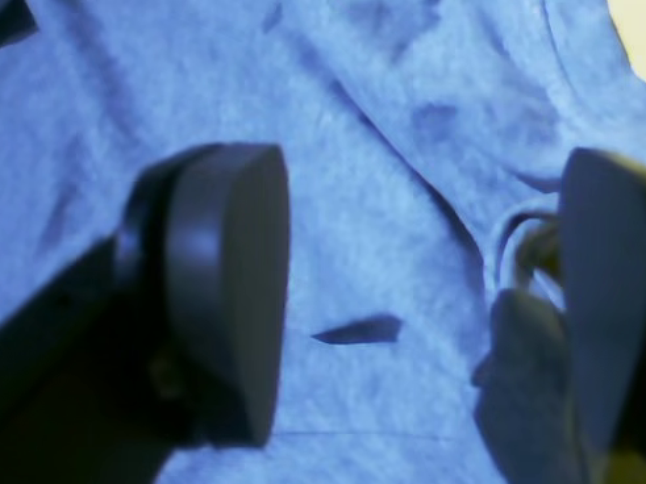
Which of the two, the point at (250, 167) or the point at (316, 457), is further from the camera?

the point at (316, 457)

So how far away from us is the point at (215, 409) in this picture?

about 9.6 cm

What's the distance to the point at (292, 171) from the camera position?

about 25.4 cm

